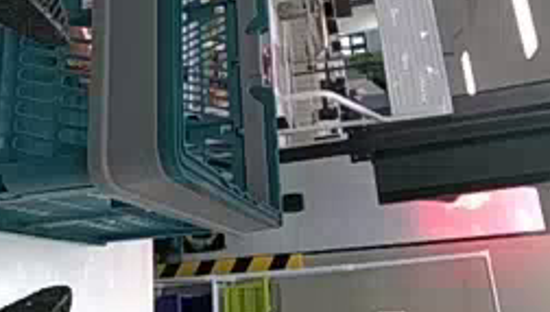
Input: Is the separation between pixel x=352, y=166 and the camera under 3 m? Yes or no?
Output: Yes.
Input: Check: pixel x=31, y=110 nearer than 0.46 m to camera? Yes or no?
Output: Yes.
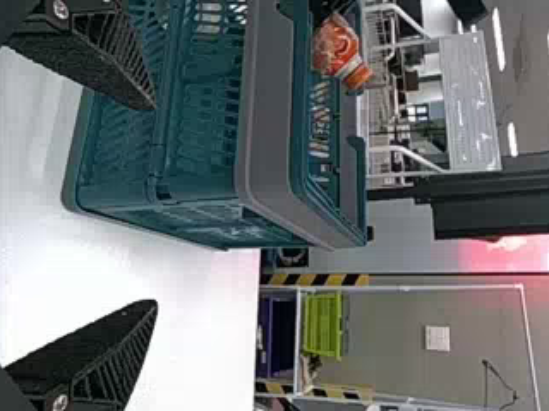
Input: Is the separation between pixel x=441, y=182 and the camera under 2.1 m? Yes or no?
Output: Yes.
Input: Check: pixel x=102, y=139 nearer than 0.2 m to camera? Yes or no?
Output: No.
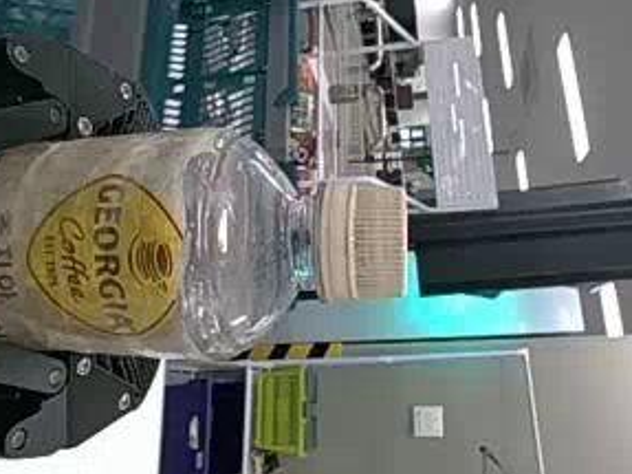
Input: Is the separation between pixel x=602, y=188 and the camera under 2.6 m? Yes or no?
Output: Yes.
Input: Check: pixel x=450, y=364 nearer than 0.98 m to camera? Yes or no?
Output: No.
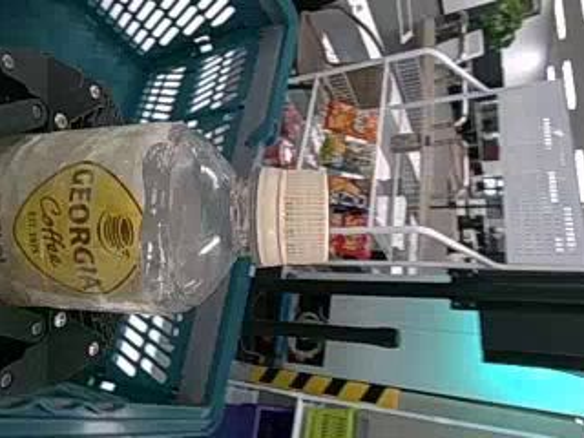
Input: Is the separation between pixel x=391, y=323 and the camera under 1 m? Yes or no?
Output: No.
Input: Check: pixel x=223, y=292 nearer than 0.2 m to camera? Yes or no?
Output: No.
